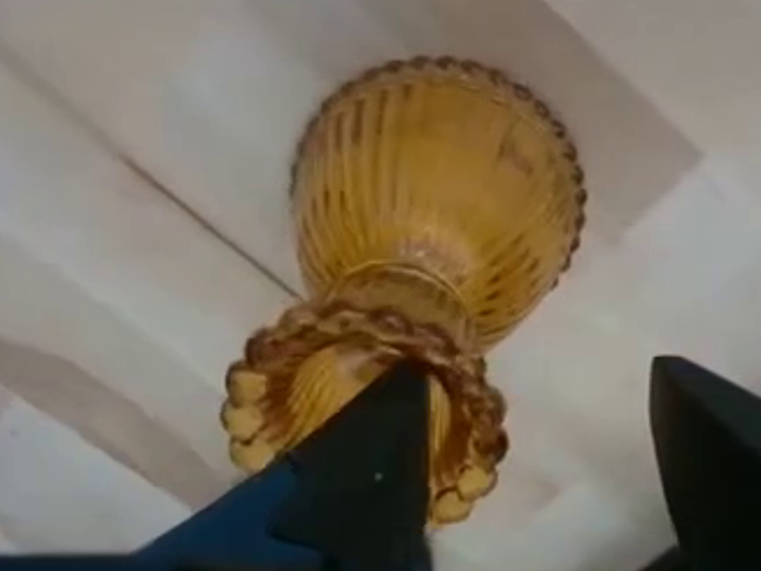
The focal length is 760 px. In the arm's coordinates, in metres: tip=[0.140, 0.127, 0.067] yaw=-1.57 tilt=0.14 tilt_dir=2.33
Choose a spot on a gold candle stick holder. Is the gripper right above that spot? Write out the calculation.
Gold candle stick holder: at (438, 199)
Going straight down, the gripper lands at: (562, 250)
Error right in the picture ~ -0.023 m
Error up in the picture ~ 0.014 m
Picture right, in the arm's axes = (cos(yaw), sin(yaw)) = (cos(-1.57), sin(-1.57)) = (0.001, -1.000)
Picture up, in the arm's axes = (-sin(yaw), cos(yaw)) = (1.000, 0.001)
Move = error right * picture right + error up * picture up = -0.023 * (0.001, -1.000) + 0.014 * (1.000, 0.001) = (0.014, 0.023) m
Target = tip + move = (0.140, 0.127) + (0.014, 0.023) = (0.154, 0.150) m
Distance to move = sqrt(0.014**2 + 0.023**2) = 0.027 m
Lined up (within 0.02 m)? 0.027 >= 0.02, so no
